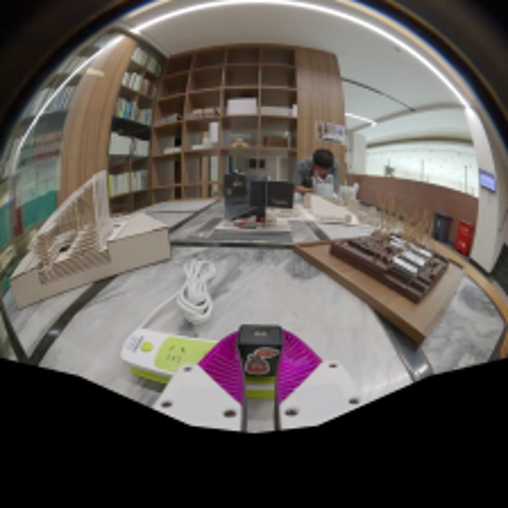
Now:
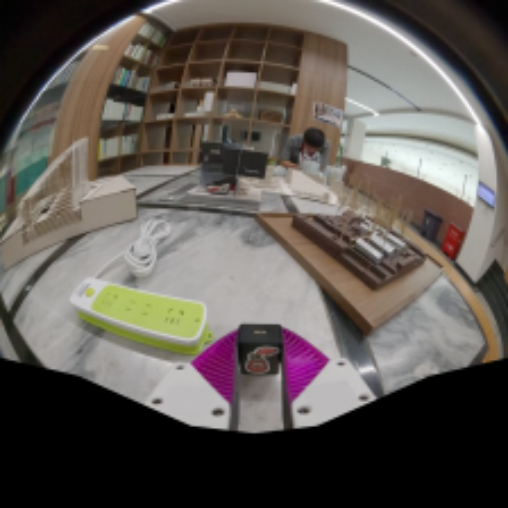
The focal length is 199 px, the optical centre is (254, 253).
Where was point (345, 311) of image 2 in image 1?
[400, 328]
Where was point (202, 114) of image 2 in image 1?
[210, 146]
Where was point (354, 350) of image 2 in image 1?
[414, 360]
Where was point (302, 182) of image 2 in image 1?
[322, 206]
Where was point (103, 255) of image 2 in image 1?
[144, 300]
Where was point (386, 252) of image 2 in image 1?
[419, 266]
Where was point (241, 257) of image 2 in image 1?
[295, 291]
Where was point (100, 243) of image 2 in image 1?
[137, 287]
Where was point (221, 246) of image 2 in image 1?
[271, 282]
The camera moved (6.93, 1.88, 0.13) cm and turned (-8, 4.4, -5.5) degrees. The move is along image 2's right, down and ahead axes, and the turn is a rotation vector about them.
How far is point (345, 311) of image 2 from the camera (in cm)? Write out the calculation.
Same point in image 1: (400, 328)
Lens distortion: too large to triangulate
Depth by eye: about 27.7 cm
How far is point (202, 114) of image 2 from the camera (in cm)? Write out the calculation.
Same point in image 1: (210, 146)
Lens distortion: too large to triangulate
Depth by eye: about 220.1 cm
